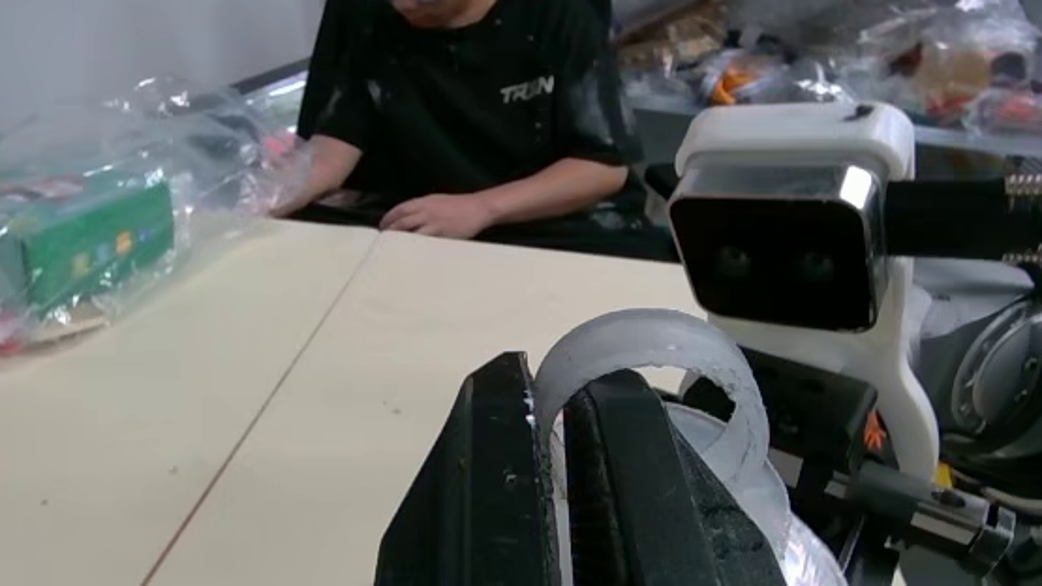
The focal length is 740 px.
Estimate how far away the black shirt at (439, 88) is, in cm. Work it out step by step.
Real span ≈ 43.1 cm
Endpoints: (327, 109), (610, 58)
Apparent span = √((610 − 327)² + (109 − 58)²) = 288 px
Depth = focal length × real span ÷ apparent span = 740 × 43.1 ÷ 288 = 110.7 cm
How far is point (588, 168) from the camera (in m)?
1.082
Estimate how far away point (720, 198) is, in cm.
15.1
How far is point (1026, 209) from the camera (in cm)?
13.3
